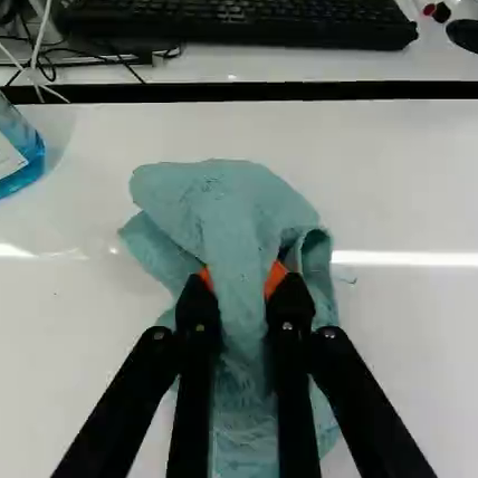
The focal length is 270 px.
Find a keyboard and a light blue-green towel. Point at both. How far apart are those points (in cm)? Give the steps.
Keyboard: at (180, 13), depth ~ 32.7 cm
Light blue-green towel: at (225, 214), depth ~ 12.8 cm
Gap across the image ~ 26.1 cm
Depth gap = 32.7 - 12.8 = 19.9 cm
Total distance = sqrt(gap across the image**2 + depth gap**2) = sqrt(26.1**2 + 19.9**2) = 32.8 cm
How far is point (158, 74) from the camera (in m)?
0.326
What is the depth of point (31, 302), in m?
0.205
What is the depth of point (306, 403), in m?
0.095
